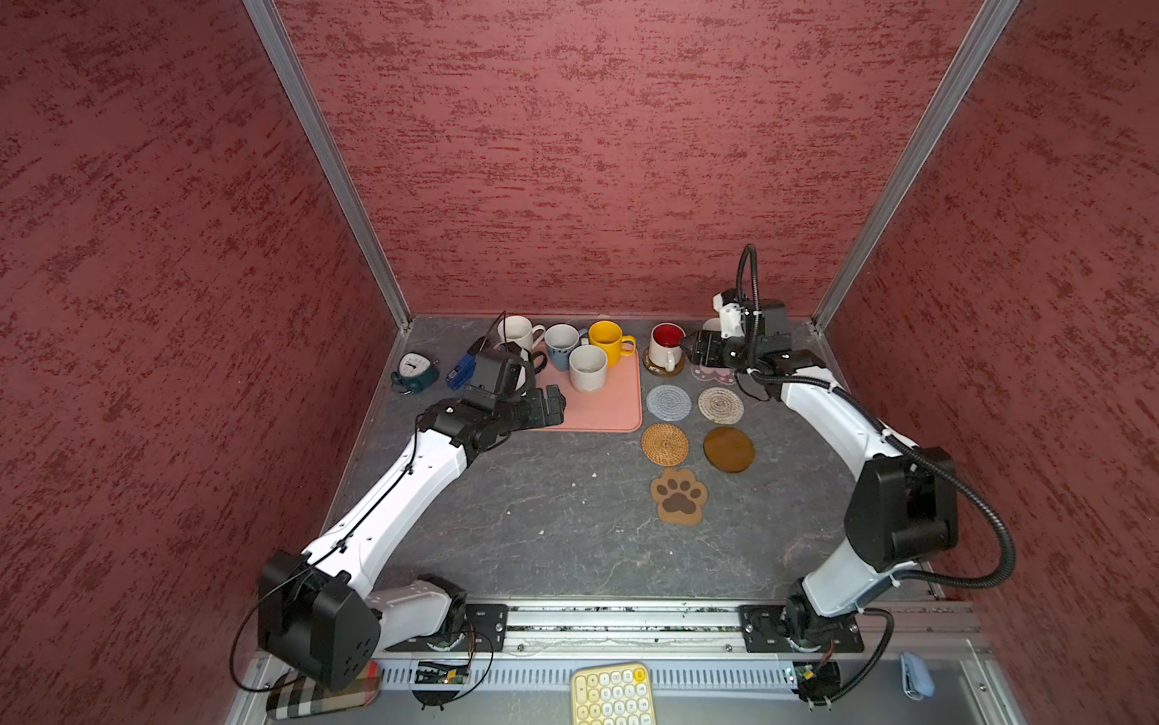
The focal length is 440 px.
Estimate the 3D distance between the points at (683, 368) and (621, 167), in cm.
50.5
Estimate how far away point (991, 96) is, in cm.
73.8
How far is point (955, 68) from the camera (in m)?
0.773
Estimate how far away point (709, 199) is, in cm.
97.5
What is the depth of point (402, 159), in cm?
92.3
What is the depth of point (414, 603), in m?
0.567
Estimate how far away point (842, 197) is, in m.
0.983
